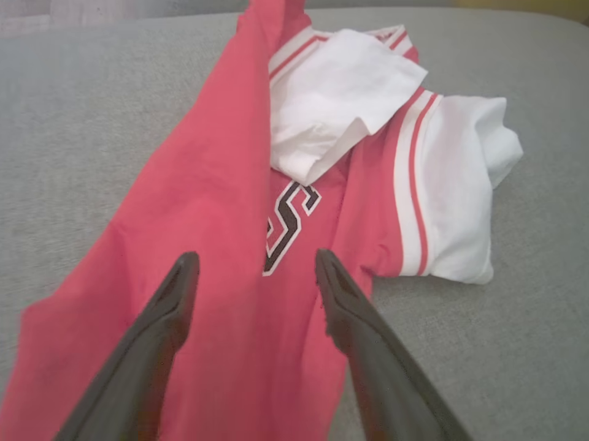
Input: Roughly how far is the spot at pixel (28, 286) from the spot at pixel (419, 316) in the actual scene? Answer in inches.
Output: Roughly 8.3 inches
Input: The spot at pixel (556, 402) and the spot at pixel (477, 237): distance? Answer in inches.
Output: Roughly 4.4 inches
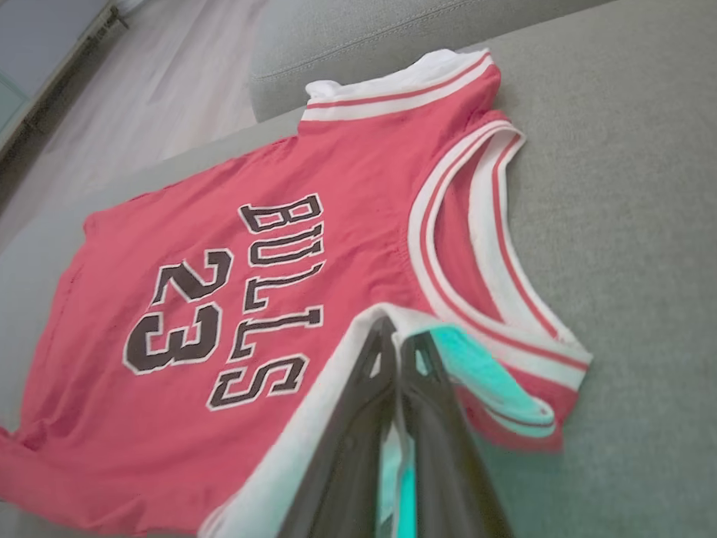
Input: Roughly how far is the spot at pixel (693, 158) from the spot at pixel (45, 154) in the actual scene? Answer in inches.
Output: Roughly 102.4 inches
Input: The spot at pixel (567, 227) and the spot at pixel (215, 333): distance? Answer in inches.
Output: Roughly 8.7 inches
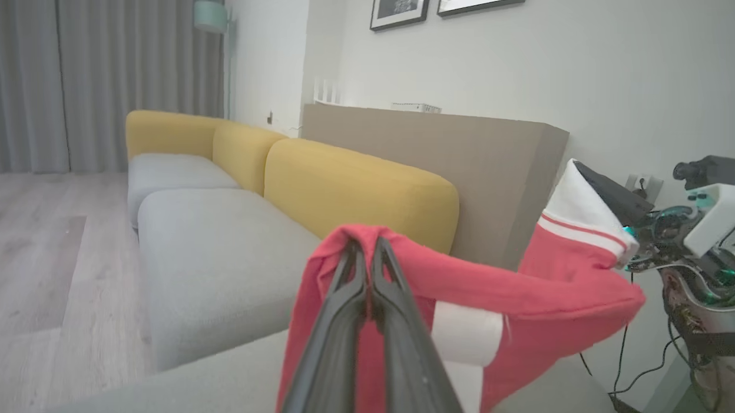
Input: Roughly how far is the spot at pixel (503, 196) from the spot at pixel (597, 152) in the actual scene? Answer in inches.
Output: Roughly 16.5 inches
Input: The spot at pixel (85, 193) and the spot at pixel (545, 67): distance? Answer in inches.
Output: Roughly 126.0 inches
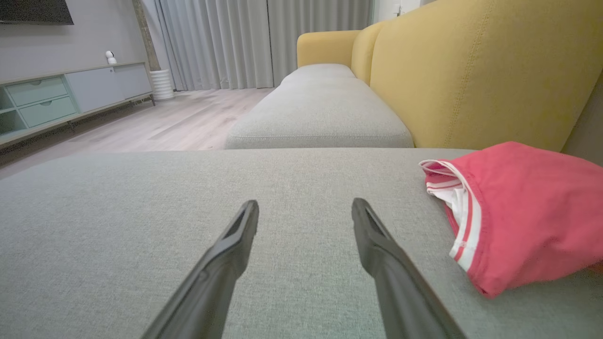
Input: Roughly how far is the spot at pixel (95, 25) from the spot at pixel (320, 234) in the actual scene? Answer in inches.
Output: Roughly 139.0 inches
Input: The spot at pixel (475, 74) and the spot at pixel (357, 299): distance? Answer in inches.
Output: Roughly 21.5 inches
